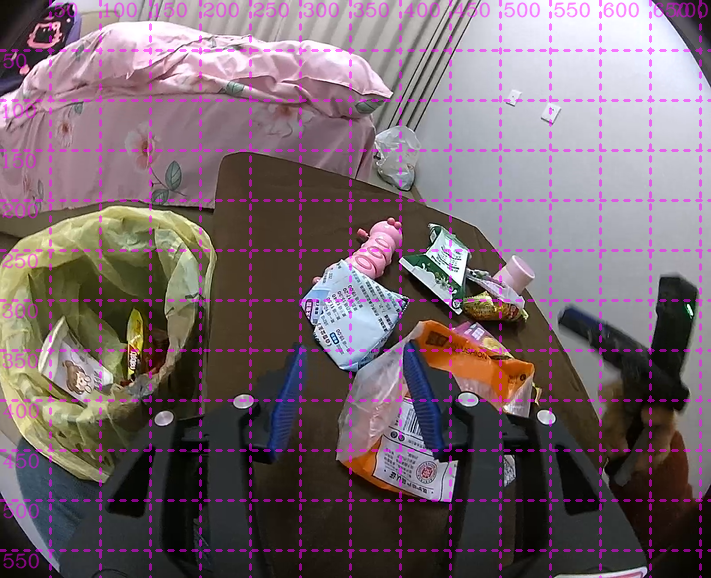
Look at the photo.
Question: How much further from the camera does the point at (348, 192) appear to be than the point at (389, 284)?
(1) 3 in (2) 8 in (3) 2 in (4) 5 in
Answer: 4

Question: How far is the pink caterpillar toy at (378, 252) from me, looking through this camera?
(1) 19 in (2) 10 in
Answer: 2

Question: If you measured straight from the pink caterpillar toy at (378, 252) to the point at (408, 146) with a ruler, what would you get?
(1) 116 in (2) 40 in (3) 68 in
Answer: 3

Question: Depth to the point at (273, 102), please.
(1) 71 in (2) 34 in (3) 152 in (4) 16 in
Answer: 4

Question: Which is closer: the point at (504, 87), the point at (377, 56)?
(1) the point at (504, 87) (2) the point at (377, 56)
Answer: 1

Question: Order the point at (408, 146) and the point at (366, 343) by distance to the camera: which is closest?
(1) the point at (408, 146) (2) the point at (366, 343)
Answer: 2

